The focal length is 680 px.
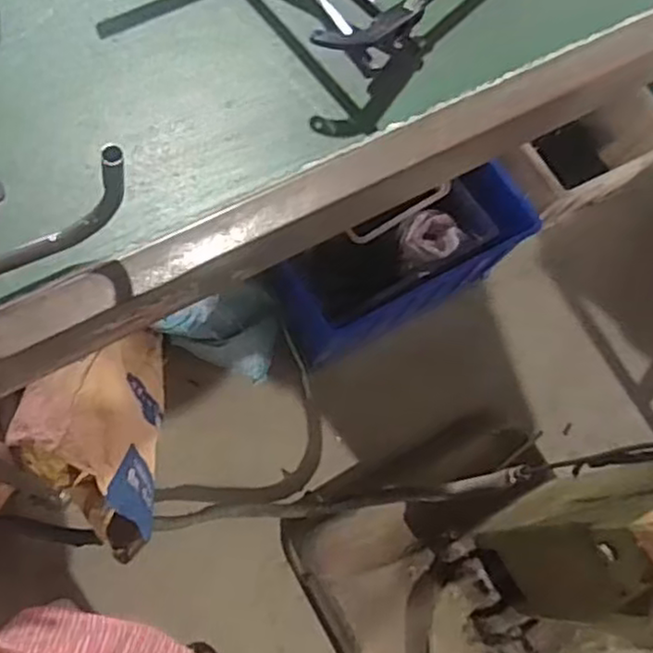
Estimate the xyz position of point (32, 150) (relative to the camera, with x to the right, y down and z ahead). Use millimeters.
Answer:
(-319, -190, 698)

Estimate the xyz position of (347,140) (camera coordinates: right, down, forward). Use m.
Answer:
(0.019, -0.204, 0.747)

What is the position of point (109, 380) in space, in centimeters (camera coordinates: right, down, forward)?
(-36.1, 8.9, 109.9)

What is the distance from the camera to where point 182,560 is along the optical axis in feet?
4.25

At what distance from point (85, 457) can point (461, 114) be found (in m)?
0.71

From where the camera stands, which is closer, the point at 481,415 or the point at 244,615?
the point at 244,615

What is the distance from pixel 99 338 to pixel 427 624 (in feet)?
2.96

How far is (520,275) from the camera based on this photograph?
1.60 metres

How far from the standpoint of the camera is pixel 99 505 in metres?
1.07

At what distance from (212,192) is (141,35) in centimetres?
23.1

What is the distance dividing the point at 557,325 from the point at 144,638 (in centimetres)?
114.8

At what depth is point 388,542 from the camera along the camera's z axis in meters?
1.33

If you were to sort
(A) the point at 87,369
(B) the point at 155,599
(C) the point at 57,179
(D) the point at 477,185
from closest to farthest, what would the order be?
(C) the point at 57,179 < (A) the point at 87,369 < (B) the point at 155,599 < (D) the point at 477,185

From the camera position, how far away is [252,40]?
778 mm

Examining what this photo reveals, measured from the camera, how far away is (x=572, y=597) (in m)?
1.06

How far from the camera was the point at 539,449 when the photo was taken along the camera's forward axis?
1.52 m

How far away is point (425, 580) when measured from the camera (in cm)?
130.6

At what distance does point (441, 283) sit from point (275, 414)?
44.4 cm

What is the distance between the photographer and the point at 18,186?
67.7 centimetres

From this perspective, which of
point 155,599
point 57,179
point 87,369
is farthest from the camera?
point 155,599

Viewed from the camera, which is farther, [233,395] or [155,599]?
[233,395]

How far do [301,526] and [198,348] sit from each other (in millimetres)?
403

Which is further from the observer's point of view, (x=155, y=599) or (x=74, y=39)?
(x=155, y=599)
